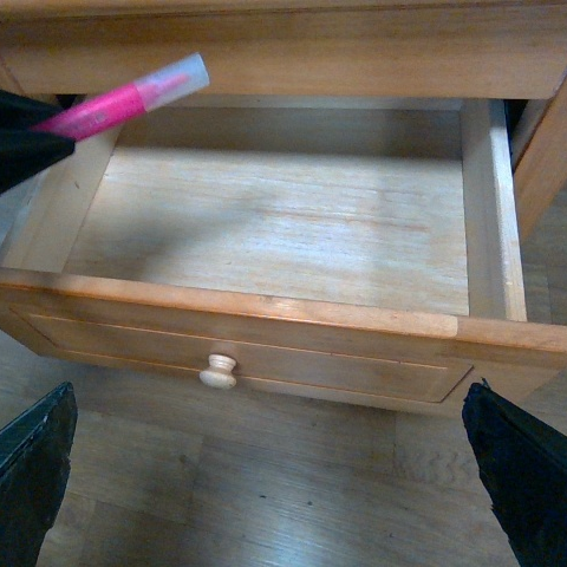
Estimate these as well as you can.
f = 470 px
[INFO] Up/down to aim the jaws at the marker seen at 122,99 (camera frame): Up
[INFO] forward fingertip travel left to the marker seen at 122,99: 16.8 centimetres
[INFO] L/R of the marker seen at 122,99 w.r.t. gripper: Left
